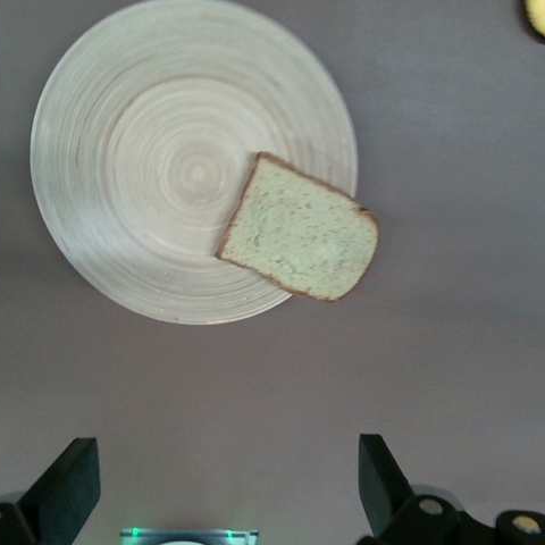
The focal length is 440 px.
### Which way should the plate near 158,110 slide to reach the farther side edge of the photo, right or left?
1: right
2: left
1

### Viewed in portrait after a clockwise quarter-turn, does the plate near 158,110 lie toward the top or bottom?
1: bottom
2: top
2

